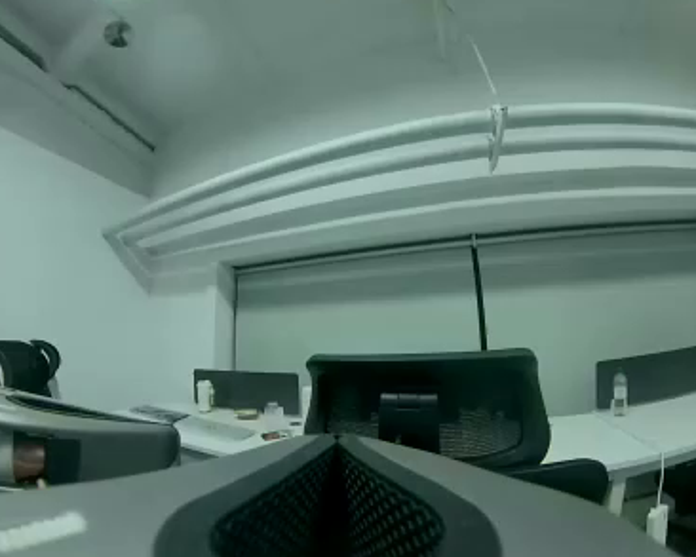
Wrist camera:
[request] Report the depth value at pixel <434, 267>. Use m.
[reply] Roughly 1.64 m.
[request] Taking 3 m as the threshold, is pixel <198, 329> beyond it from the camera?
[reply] No
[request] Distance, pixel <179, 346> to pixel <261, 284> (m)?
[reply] 0.76 m
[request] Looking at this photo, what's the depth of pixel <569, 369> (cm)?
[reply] Close to 127 cm.
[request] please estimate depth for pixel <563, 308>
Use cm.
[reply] 135 cm or so.
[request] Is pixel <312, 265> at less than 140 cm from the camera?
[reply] No
